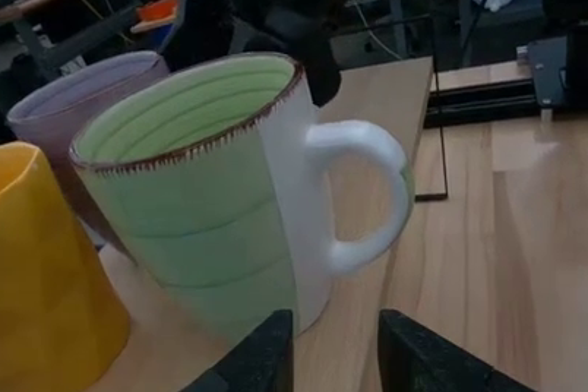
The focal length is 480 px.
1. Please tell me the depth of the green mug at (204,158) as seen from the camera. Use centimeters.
13.8 cm.
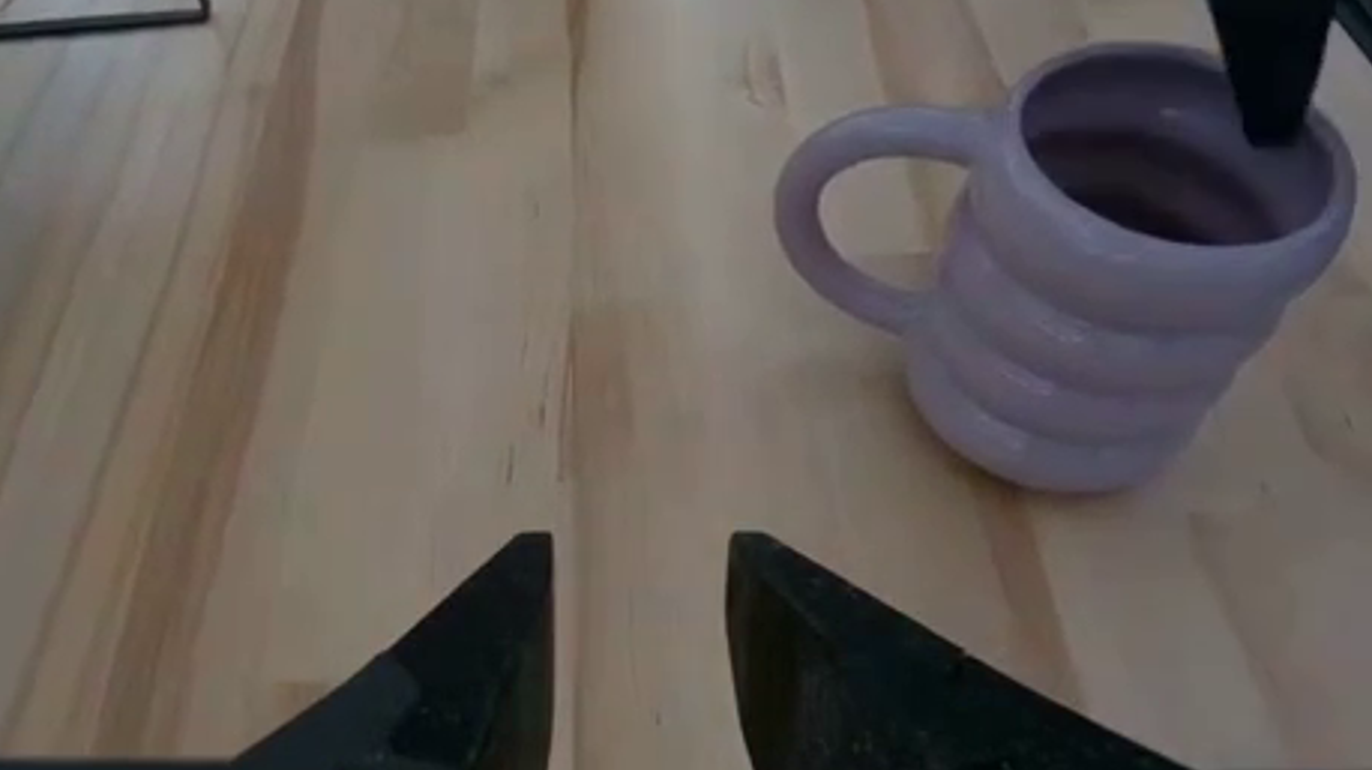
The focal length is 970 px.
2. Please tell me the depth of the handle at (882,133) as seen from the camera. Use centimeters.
25.6 cm.
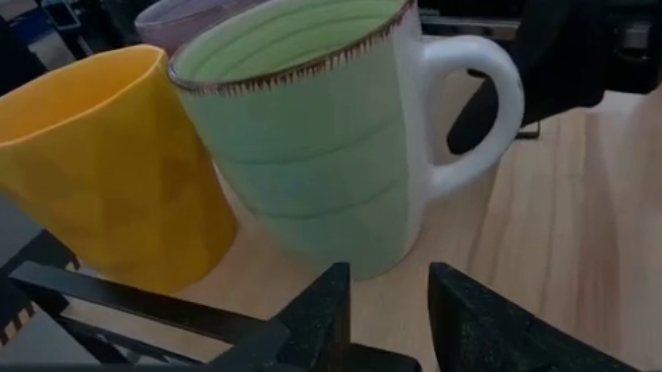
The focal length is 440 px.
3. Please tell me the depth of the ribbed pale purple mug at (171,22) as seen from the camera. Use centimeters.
21.1 cm.
